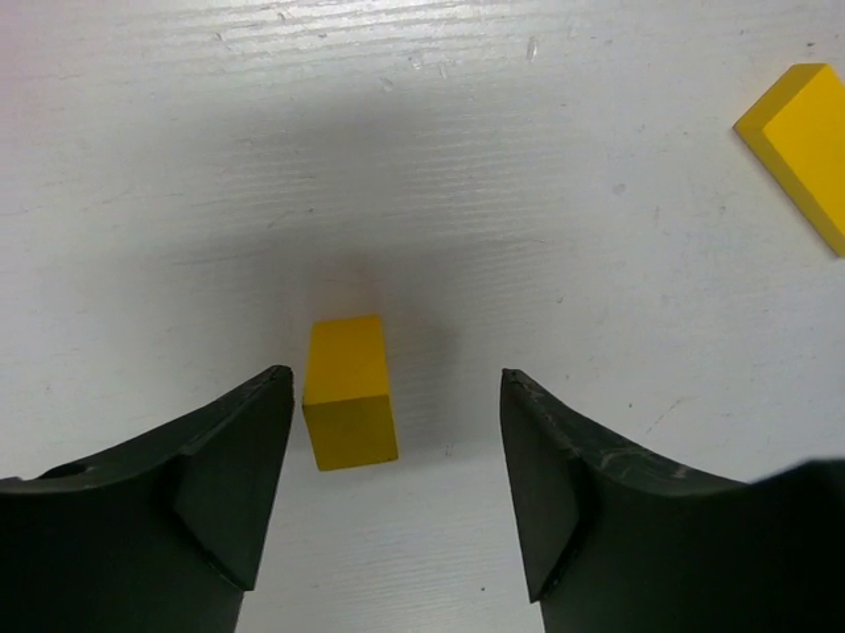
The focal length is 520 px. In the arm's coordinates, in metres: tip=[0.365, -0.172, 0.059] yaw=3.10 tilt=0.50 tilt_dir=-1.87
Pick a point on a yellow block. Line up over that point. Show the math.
Yellow block: pixel (347, 412)
Where the gripper would land: (392, 370)
Gap right in the picture ≈ -0.014 m
Gap up in the picture ≈ -0.007 m
Picture right, in the arm's axes = (cos(yaw), sin(yaw)) = (cos(3.10), sin(3.10)) = (-0.999, 0.042)
Picture up, in the arm's axes = (-sin(yaw), cos(yaw)) = (-0.042, -0.999)
Move = gap right × picture right + gap up × picture up = -0.014 × (-0.999, 0.042) + (-0.007) × (-0.042, -0.999) = (0.014, 0.006) m
Target = tip + move = (0.365, -0.172) + (0.014, 0.006) = (0.379, -0.166) m
Distance to move = √(0.014² + 0.006²) = 0.015 m
Lined up to begin with (within 0.02 m)? 0.015 < 0.02, so yes
